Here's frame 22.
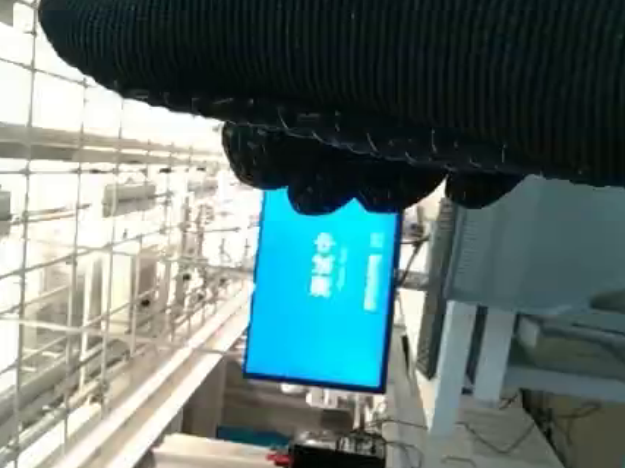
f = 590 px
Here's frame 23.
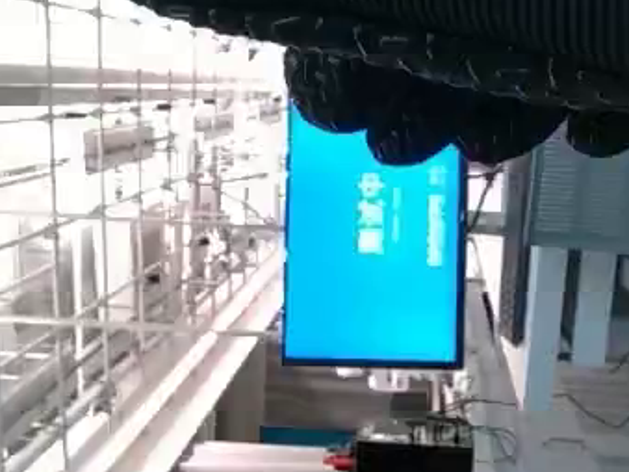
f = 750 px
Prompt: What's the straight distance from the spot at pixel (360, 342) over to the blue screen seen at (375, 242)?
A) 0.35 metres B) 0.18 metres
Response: B

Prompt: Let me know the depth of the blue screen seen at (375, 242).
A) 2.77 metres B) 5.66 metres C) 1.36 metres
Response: C

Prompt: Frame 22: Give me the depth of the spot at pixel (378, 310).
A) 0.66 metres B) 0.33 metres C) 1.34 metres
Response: C

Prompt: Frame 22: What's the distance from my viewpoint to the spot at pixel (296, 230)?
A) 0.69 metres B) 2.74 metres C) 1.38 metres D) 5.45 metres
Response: C

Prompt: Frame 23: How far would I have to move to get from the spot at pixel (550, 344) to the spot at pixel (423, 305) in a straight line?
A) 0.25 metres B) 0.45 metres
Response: A

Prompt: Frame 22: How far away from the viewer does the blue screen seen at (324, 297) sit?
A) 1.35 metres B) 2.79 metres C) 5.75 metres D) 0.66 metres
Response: A

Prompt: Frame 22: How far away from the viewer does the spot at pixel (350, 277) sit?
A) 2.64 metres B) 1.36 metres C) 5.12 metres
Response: B

